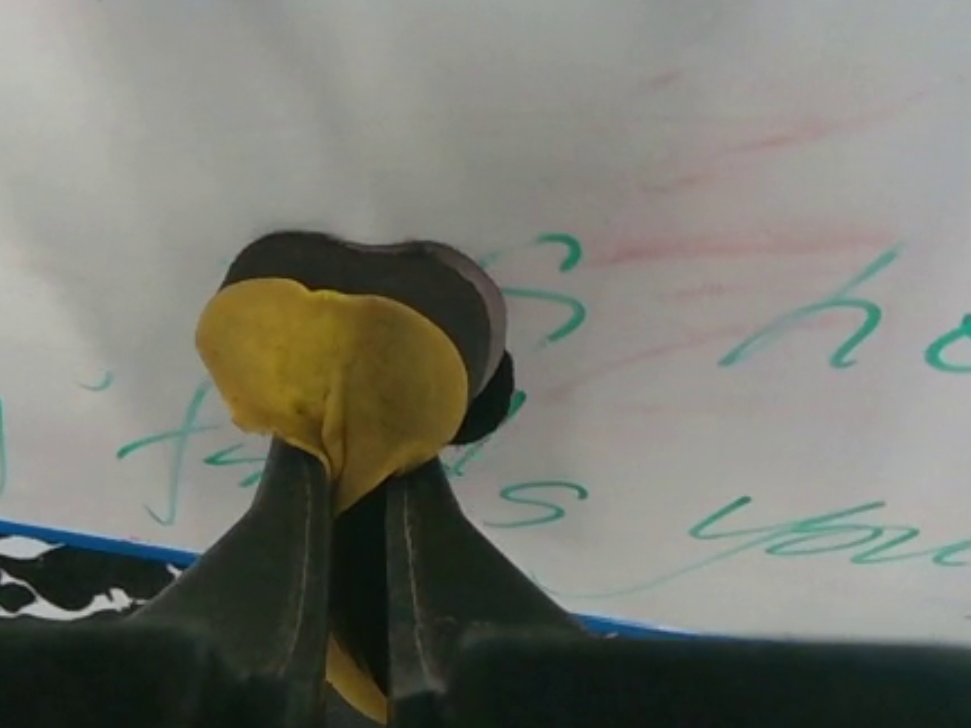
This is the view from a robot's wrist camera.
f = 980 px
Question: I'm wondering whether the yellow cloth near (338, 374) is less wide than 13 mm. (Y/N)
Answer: N

